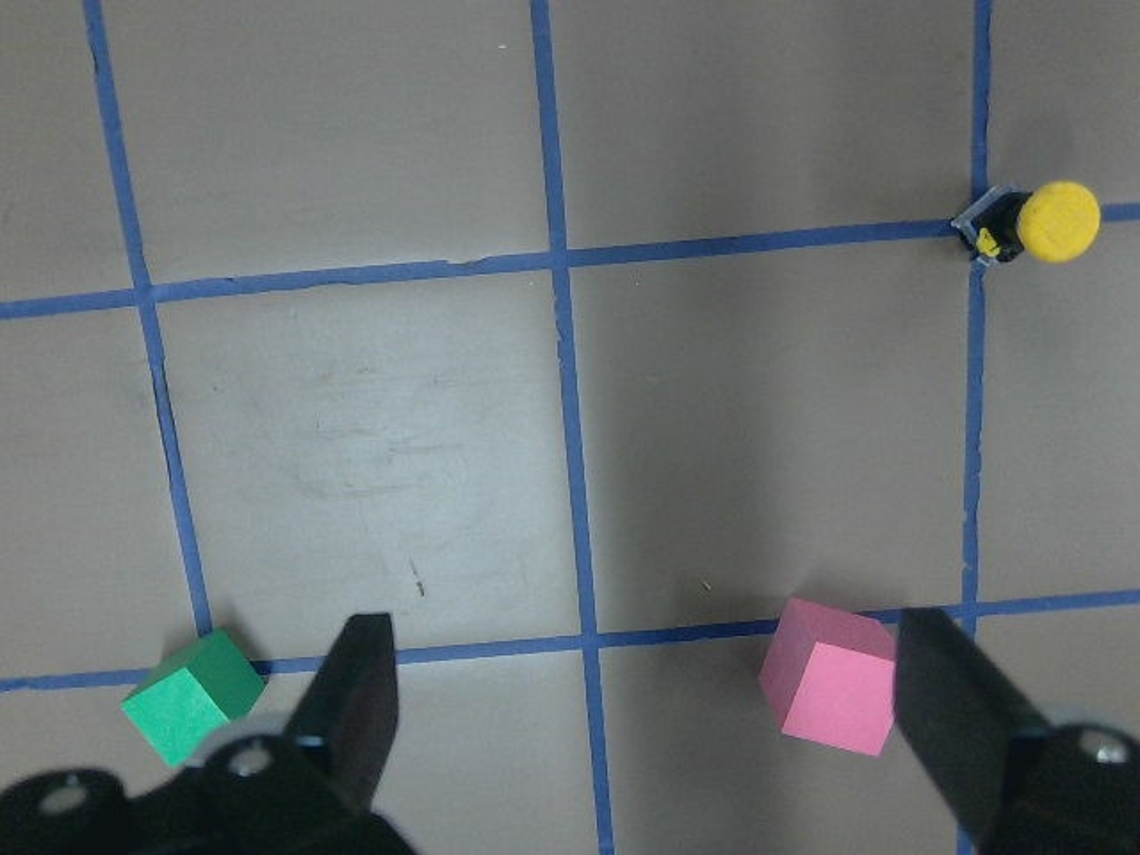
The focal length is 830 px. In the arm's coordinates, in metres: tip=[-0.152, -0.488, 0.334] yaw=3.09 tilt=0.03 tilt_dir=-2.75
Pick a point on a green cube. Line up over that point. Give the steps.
Green cube: at (203, 686)
Where the gripper would land: (601, 379)
Gap right in the picture ≈ -0.234 m
Gap up in the picture ≈ -0.166 m
Picture right, in the arm's axes = (cos(yaw), sin(yaw)) = (cos(3.09), sin(3.09)) = (-0.999, 0.052)
Picture up, in the arm's axes = (-sin(yaw), cos(yaw)) = (-0.052, -0.999)
Move = gap right × picture right + gap up × picture up = -0.234 × (-0.999, 0.052) + (-0.166) × (-0.052, -0.999) = (0.242, 0.154) m
Target = tip + move = (-0.152, -0.488) + (0.242, 0.154) = (0.090, -0.334) m
Distance to move = √(0.242² + 0.154²) = 0.287 m
Lined up already (within 0.02 m)? 0.287 ≥ 0.02, so no
